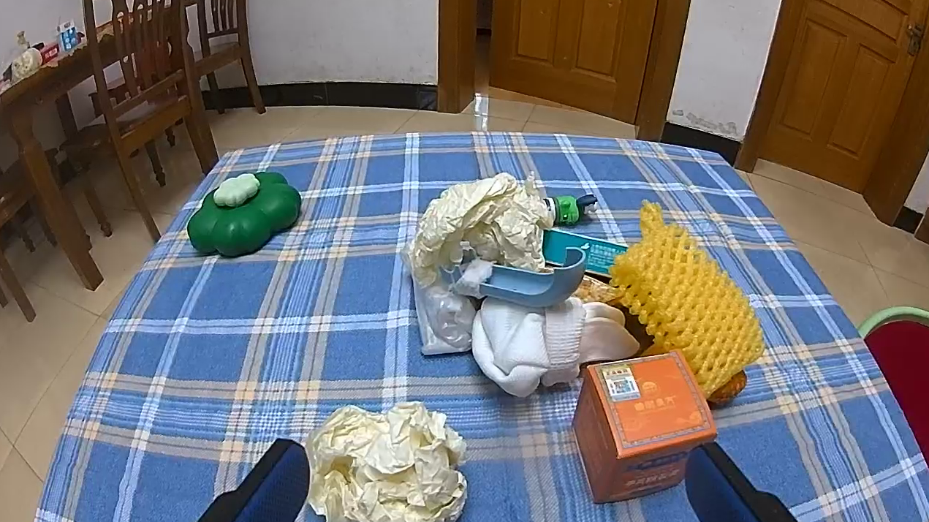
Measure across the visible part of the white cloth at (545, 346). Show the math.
Actual span: about 8.4 cm
Edges: (472, 346), (638, 346)
Span in the image = 638 - 472 = 166 px
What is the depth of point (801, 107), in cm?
159.0
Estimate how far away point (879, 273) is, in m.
1.289
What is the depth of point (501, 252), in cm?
22.3
